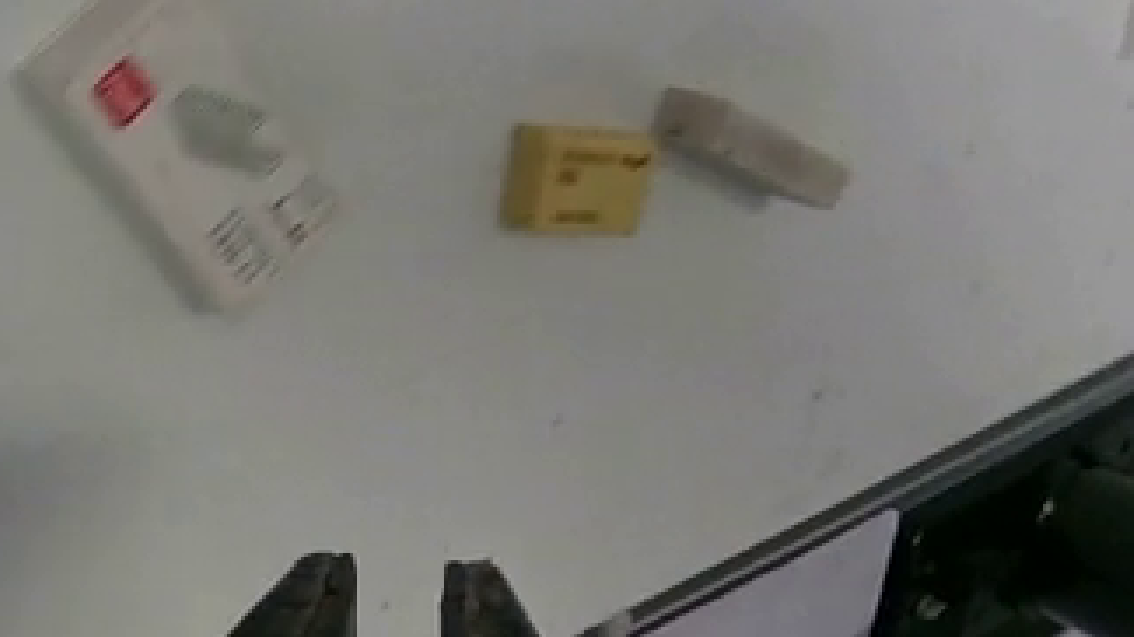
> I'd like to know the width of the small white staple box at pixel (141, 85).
Around 2.8 centimetres.
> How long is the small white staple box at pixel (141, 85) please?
Around 5.4 centimetres.
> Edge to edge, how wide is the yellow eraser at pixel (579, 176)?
Around 2.2 centimetres.
